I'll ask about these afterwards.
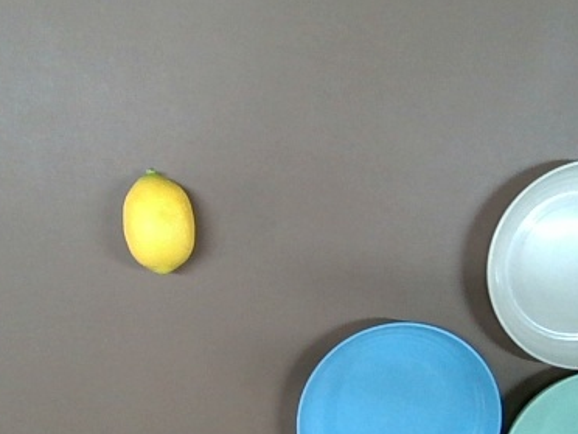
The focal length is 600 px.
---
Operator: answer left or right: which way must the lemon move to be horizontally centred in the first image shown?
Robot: Right
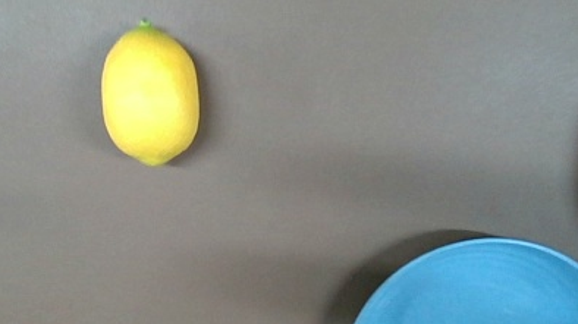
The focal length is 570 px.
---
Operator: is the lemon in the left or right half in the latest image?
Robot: Left
